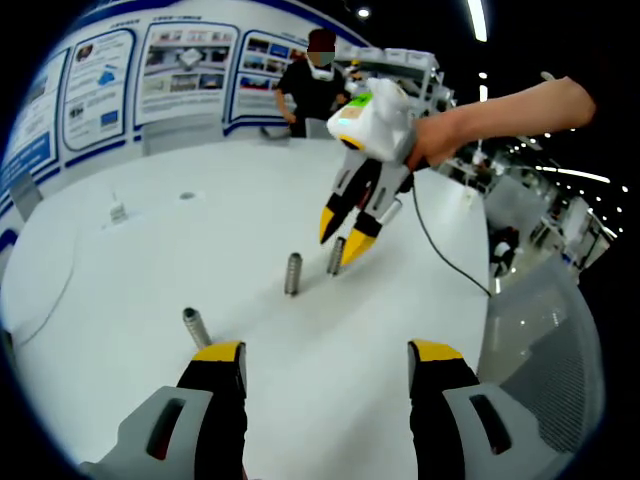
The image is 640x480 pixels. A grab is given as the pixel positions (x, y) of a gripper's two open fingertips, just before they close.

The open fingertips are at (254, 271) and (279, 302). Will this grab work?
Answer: No

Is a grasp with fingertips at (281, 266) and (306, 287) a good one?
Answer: Yes

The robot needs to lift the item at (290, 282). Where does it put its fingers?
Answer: [[284, 267], [301, 286]]

